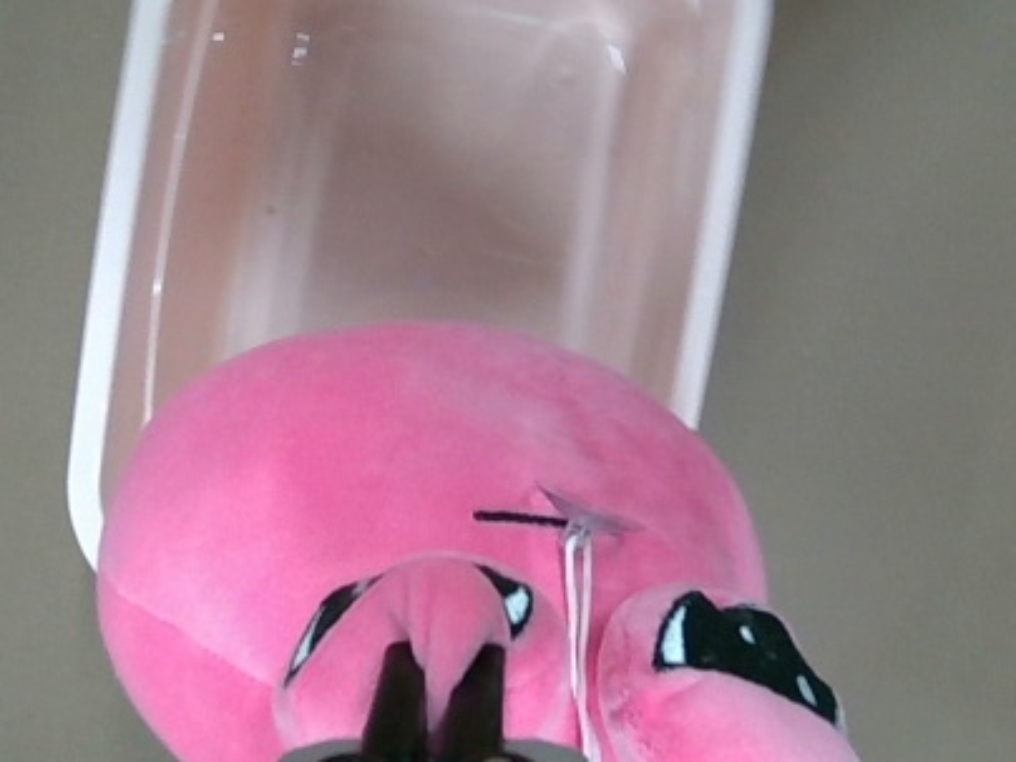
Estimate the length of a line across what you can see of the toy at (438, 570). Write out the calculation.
True span ~ 14.8 cm
Edge pixels: (101, 544), (765, 597)
Apparent span = sqrt((765 - 101)**2 + (597 - 544)**2) = 666 px
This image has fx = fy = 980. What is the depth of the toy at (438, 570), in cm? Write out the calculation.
Depth = focal length * true span / apparent span = 980 * 14.8 / 666 = 21.8 cm
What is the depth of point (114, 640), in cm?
21.4
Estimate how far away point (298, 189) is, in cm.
50.2
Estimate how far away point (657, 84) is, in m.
0.499
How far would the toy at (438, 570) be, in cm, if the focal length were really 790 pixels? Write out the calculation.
Depth = focal length * true span / apparent span = 790 * 14.8 / 666 = 17.6 cm
